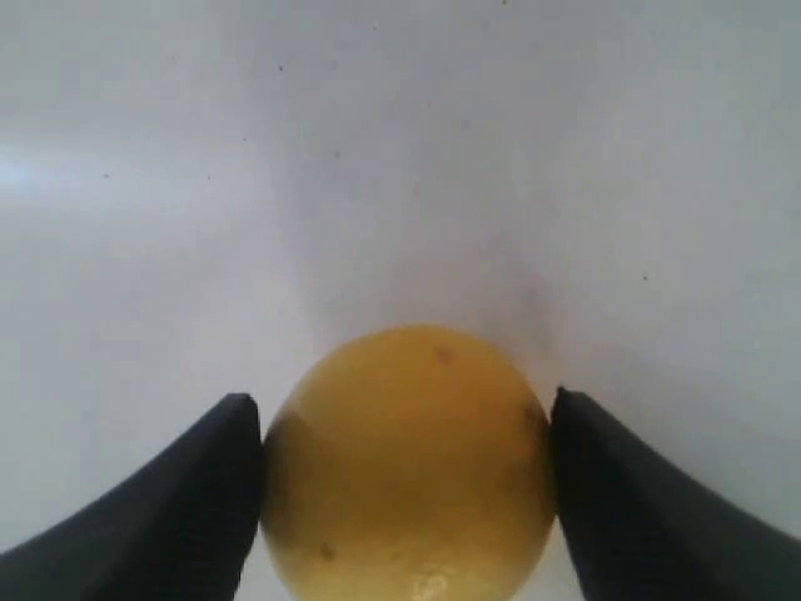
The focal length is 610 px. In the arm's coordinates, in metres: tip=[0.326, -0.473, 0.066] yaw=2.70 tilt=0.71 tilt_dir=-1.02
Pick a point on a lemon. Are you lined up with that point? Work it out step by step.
Lemon: pixel (407, 463)
Spot straight below the gripper: (406, 436)
Error right in the picture: about 0.011 m
Error up in the picture: about 0.001 m
Picture right, in the arm's axes = (cos(yaw), sin(yaw)) = (cos(2.70), sin(2.70)) = (-0.904, 0.427)
Picture up, in the arm's axes = (-sin(yaw), cos(yaw)) = (-0.427, -0.904)
Move = error right * picture right + error up * picture up = 0.011 * (-0.904, 0.427) + 0.001 * (-0.427, -0.904) = (-0.010, 0.004) m
Target = tip + move = (0.326, -0.473) + (-0.010, 0.004) = (0.316, -0.469) m
Length of the move = sqrt((-0.010)^2 + 0.004^2) = 0.011 m
Lined up (within 0.02 m)? 0.011 < 0.02, so yes
